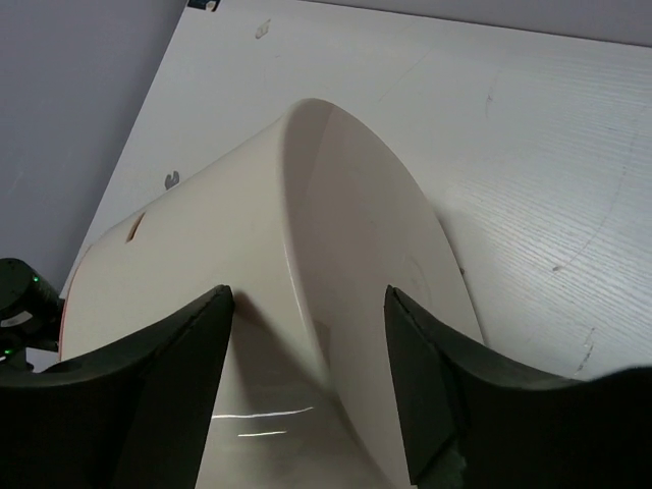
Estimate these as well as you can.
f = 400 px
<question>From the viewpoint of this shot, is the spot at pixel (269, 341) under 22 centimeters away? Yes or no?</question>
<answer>yes</answer>
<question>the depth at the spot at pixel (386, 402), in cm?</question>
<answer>14.5 centimeters</answer>
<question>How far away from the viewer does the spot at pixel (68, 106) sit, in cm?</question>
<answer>72.4 centimeters</answer>
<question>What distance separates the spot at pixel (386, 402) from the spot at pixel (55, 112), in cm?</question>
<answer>82.6 centimeters</answer>
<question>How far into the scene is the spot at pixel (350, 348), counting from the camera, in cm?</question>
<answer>13.9 centimeters</answer>
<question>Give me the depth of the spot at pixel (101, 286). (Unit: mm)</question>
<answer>208 millimeters</answer>
